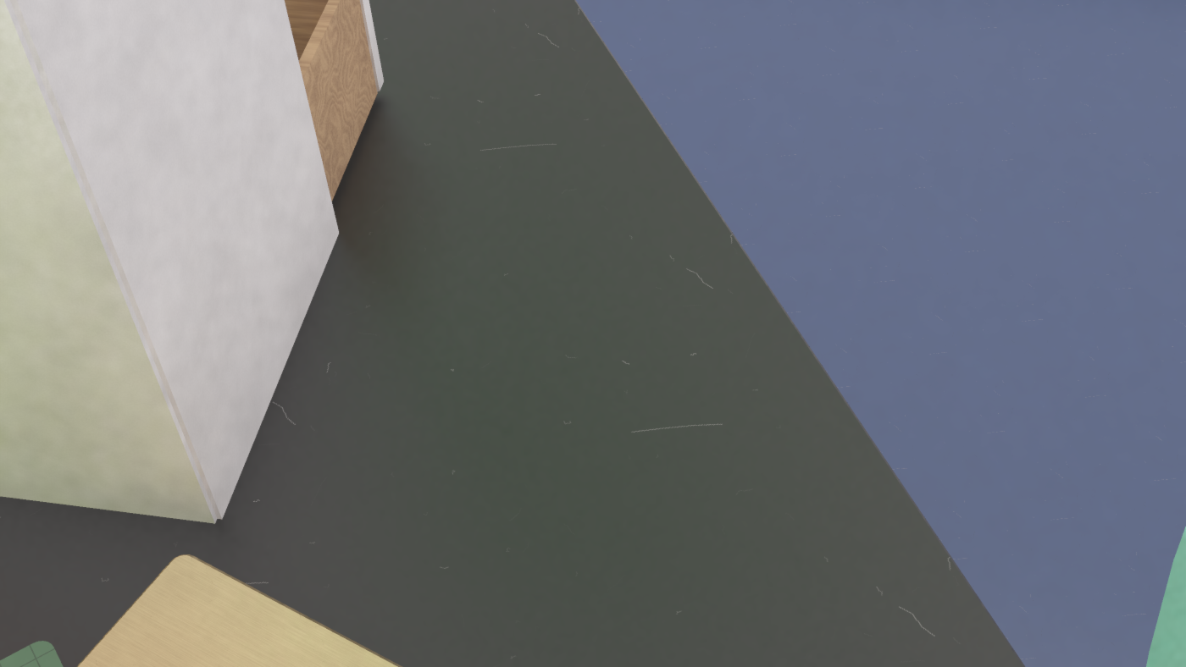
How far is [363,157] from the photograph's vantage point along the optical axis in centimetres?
108.4

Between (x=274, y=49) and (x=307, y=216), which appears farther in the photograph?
(x=307, y=216)

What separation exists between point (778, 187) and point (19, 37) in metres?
1.88

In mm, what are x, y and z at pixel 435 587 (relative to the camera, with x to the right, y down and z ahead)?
(-88, 142, 838)

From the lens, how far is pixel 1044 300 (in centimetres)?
222.3

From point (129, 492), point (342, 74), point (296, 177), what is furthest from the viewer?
point (342, 74)

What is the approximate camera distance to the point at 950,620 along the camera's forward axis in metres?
0.81

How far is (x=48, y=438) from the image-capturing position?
0.84 meters

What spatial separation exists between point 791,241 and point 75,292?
1.70m

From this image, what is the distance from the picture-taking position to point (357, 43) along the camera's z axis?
106.6cm

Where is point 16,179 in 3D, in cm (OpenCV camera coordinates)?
(-26.2, -7.0, 67.9)

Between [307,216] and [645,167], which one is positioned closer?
[307,216]

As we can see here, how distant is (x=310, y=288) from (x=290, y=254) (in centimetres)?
4.9

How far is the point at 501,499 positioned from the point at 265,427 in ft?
0.52

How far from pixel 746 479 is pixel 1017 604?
1127mm

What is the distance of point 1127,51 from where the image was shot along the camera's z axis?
2.60 meters

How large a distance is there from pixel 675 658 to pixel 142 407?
314mm

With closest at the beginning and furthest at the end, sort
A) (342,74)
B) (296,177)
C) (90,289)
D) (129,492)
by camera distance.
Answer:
(90,289) < (129,492) < (296,177) < (342,74)

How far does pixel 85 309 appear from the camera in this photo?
29.23 inches

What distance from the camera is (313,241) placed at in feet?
3.22

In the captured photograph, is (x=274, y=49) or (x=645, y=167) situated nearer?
(x=274, y=49)

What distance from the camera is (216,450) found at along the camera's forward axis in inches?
33.72

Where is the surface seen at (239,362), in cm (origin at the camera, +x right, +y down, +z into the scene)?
(-20.7, 1.7, 87.7)
